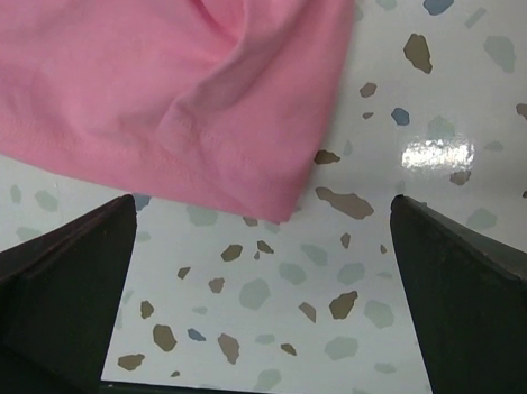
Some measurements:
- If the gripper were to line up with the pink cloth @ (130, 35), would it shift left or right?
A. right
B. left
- B.
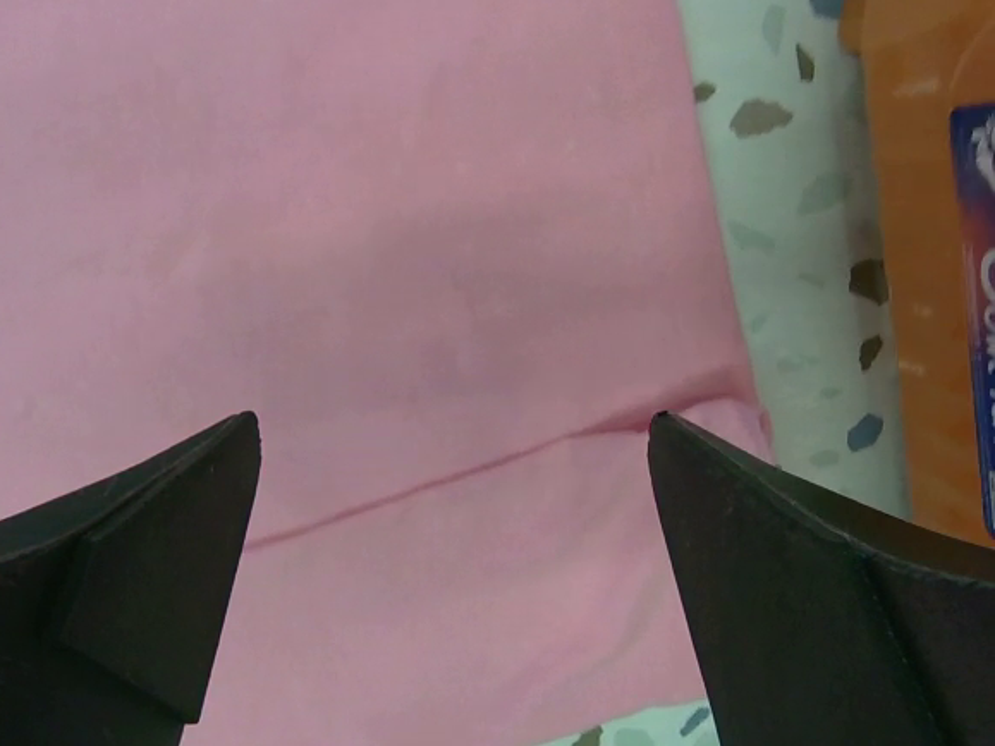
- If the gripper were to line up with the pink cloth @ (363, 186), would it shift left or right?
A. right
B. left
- B.
